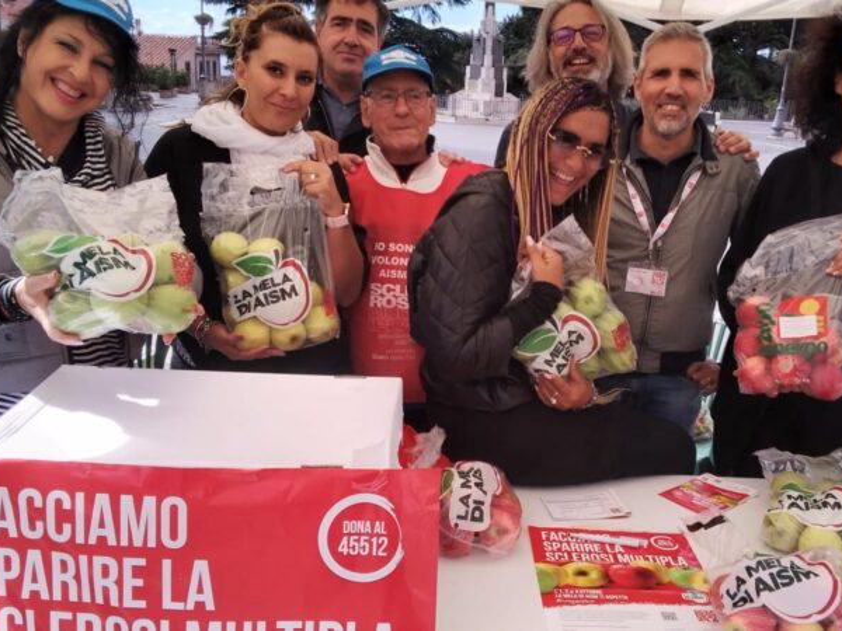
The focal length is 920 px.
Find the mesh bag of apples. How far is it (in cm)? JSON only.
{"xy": [103, 253], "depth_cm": 135.2}
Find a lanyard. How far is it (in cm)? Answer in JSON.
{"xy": [668, 215], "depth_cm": 211.0}
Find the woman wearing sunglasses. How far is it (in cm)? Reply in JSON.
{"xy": [496, 323], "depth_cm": 160.6}
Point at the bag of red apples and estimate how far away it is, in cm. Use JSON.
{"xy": [796, 313], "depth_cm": 168.6}
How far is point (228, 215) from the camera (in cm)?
168.5
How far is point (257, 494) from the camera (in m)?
1.100
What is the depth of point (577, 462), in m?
1.679
